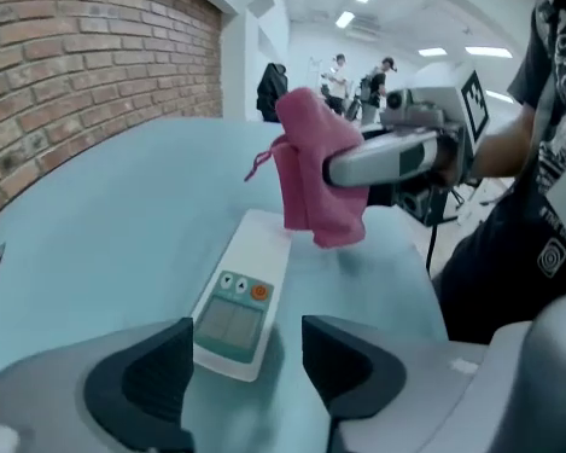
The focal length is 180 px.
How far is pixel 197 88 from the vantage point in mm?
852

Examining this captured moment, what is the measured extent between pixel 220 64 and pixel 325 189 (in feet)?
5.129

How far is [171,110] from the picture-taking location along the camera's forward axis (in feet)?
2.244

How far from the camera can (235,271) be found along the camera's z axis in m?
0.143

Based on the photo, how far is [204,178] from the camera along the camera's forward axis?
0.270 meters

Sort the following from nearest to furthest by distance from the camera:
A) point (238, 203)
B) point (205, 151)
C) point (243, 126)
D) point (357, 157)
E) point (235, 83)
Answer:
point (357, 157), point (238, 203), point (205, 151), point (243, 126), point (235, 83)

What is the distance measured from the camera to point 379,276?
0.604 feet

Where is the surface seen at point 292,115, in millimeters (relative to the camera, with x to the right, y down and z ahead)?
(10, -87, 132)

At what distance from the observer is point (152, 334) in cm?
5.3

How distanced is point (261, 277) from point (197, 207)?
0.134 m

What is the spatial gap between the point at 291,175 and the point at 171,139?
0.430 metres

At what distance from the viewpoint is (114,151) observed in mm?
319

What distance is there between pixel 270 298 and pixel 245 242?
0.059 metres

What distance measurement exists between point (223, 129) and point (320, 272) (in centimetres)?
51.2

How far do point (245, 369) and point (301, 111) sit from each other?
183 millimetres

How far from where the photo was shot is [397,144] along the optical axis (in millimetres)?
127

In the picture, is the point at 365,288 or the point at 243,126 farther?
the point at 243,126

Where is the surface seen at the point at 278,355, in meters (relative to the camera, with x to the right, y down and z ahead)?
(0.000, 0.091, 0.114)

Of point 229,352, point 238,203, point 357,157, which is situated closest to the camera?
point 229,352

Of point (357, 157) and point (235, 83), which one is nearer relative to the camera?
point (357, 157)

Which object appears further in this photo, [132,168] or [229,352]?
[132,168]

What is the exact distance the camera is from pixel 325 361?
0.231 feet

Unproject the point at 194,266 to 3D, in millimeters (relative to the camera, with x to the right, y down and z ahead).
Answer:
(-81, 38, 154)
